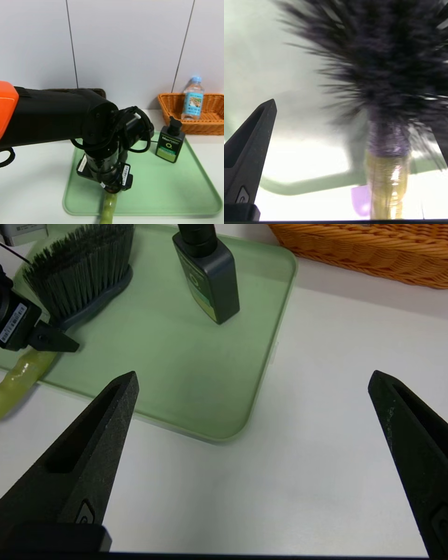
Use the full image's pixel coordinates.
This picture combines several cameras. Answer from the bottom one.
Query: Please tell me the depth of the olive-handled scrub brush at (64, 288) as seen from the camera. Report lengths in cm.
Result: That's 35.1 cm.
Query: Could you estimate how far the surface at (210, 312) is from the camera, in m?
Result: It's about 0.365 m away.
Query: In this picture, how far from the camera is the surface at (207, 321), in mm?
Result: 386 mm or so.
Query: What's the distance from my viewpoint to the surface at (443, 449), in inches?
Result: I'd say 3.2 in.
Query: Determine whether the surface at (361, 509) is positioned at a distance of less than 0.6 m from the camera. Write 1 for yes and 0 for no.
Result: 1
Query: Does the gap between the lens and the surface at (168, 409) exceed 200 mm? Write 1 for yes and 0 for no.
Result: 1
